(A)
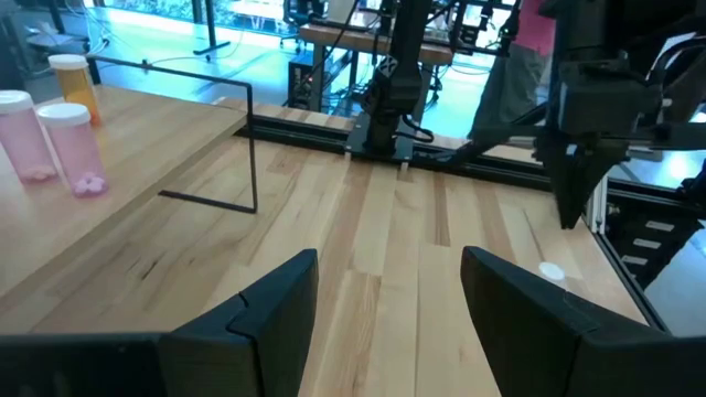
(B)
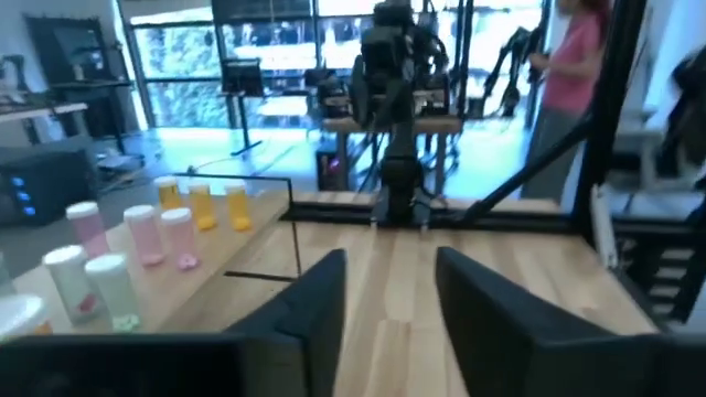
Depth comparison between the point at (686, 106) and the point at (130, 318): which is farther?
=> The point at (686, 106)
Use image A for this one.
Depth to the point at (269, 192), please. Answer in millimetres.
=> 553 mm
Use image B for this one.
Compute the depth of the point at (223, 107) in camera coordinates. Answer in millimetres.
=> 4650 mm
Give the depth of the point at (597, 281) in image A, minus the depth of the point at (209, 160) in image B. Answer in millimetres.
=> -3569 mm
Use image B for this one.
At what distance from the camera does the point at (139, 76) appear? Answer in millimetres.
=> 4592 mm
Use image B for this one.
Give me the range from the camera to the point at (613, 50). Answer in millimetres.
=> 586 mm
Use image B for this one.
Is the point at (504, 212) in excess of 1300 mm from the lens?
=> No
